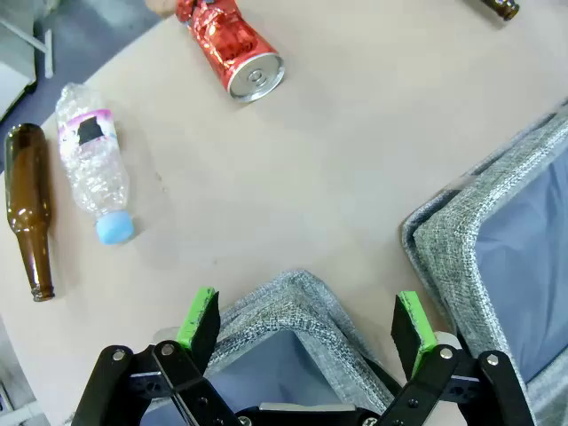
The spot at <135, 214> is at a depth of 0.272 m.
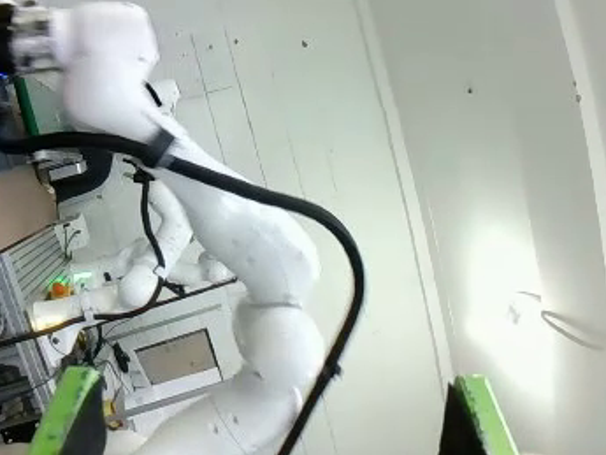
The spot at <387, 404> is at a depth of 3.929 m.
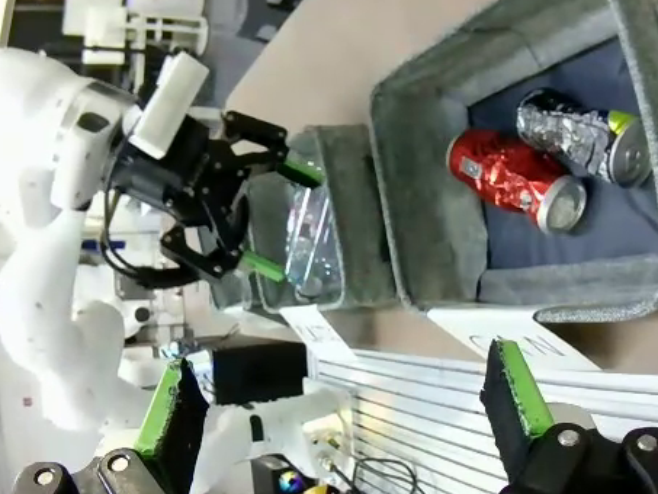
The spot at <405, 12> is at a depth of 0.601 m.
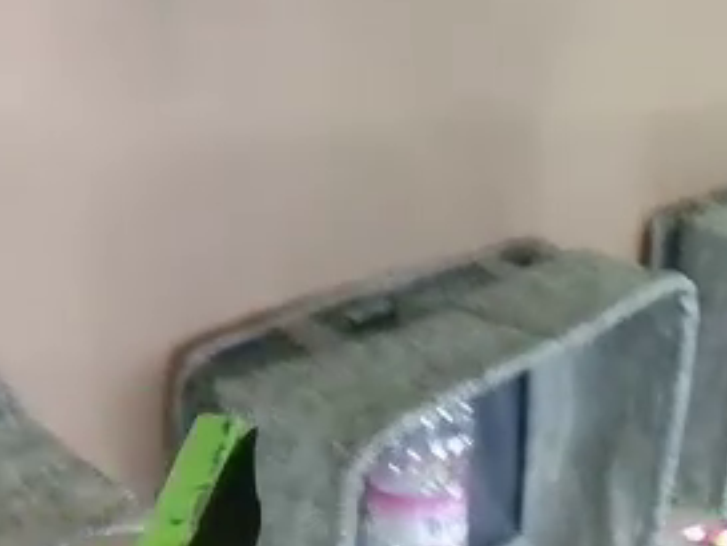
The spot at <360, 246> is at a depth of 0.476 m.
